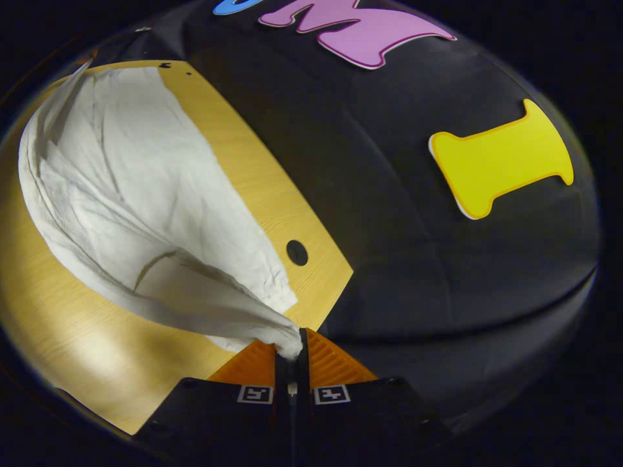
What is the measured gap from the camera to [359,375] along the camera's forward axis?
0.227 feet

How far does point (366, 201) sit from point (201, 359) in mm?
415

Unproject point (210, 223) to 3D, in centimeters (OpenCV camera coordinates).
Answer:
(-14.8, -1.8, 28.0)

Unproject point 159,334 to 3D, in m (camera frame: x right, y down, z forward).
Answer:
(-0.162, 0.127, 0.156)

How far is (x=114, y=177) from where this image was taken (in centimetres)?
17.4

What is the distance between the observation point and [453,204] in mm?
306

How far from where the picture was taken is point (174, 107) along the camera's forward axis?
0.306m

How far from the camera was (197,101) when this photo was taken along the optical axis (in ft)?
1.219

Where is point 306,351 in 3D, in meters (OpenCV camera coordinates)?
(-0.001, 0.071, 0.094)

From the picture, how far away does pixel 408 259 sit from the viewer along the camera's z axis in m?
0.422

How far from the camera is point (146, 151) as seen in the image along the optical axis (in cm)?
23.0

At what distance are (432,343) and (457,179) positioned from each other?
0.440 m

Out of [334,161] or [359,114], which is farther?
[334,161]

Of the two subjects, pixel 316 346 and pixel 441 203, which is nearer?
pixel 316 346

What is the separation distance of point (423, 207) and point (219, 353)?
1.377ft

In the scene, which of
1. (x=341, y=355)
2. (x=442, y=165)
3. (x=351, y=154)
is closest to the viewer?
(x=341, y=355)

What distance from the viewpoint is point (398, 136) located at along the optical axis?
0.983 ft

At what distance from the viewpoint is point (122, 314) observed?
0.133 metres

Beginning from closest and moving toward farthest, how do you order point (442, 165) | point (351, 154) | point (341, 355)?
point (341, 355)
point (442, 165)
point (351, 154)

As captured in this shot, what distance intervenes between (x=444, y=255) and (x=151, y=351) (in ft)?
1.673

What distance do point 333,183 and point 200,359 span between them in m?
0.428

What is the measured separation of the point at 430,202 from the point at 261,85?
0.468 meters

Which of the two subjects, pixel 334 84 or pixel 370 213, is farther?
pixel 370 213
